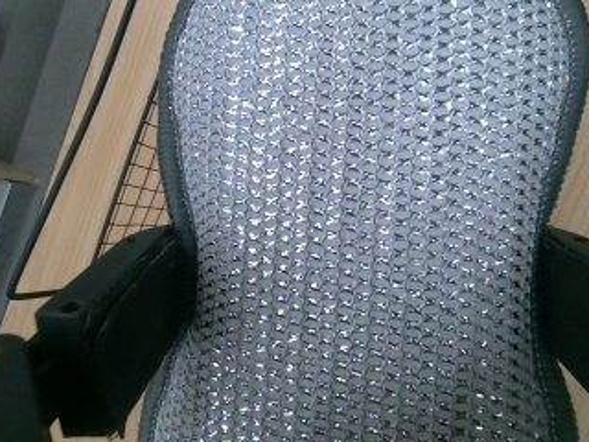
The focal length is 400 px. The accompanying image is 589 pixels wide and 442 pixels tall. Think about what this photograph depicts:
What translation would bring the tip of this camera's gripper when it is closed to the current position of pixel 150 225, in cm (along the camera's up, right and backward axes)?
(0.4, -13.2, -22.0)

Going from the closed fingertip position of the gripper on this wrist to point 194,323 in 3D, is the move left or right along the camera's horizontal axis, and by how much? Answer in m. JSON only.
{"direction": "left", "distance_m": 0.034}

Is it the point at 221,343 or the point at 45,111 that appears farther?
the point at 45,111

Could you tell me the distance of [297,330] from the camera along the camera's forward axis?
0.080 m

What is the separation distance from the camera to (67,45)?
1.299 meters

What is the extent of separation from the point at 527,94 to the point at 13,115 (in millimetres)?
1676

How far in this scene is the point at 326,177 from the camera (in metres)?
0.079

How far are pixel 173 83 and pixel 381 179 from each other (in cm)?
4.8

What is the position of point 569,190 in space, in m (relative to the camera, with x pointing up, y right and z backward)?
(0.017, 0.152, -0.214)

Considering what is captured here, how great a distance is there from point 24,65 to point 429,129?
66.21 inches

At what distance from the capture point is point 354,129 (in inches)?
3.11

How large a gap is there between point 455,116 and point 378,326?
4.4 centimetres

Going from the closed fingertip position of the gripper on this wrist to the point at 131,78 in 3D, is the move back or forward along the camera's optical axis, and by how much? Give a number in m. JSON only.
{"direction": "forward", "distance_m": 0.246}

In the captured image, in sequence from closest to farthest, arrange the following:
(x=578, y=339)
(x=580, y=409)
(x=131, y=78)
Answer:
(x=578, y=339), (x=580, y=409), (x=131, y=78)

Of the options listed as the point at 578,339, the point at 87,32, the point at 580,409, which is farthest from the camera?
the point at 87,32

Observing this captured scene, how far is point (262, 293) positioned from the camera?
0.081 m

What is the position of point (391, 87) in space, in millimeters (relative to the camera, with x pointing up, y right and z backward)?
(26, 19, -78)

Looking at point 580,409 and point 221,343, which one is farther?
point 580,409

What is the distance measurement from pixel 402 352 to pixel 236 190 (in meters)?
0.046

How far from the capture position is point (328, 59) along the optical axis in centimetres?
7.9

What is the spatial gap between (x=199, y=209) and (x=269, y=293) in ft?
0.075

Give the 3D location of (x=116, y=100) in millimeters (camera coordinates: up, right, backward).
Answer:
(109, -160, -364)

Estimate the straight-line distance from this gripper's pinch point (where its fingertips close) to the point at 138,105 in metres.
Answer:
0.302

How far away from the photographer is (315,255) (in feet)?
0.262

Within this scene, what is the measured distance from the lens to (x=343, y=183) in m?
0.079

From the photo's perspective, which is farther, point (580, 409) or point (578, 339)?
point (580, 409)

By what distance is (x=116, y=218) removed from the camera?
1.148 feet
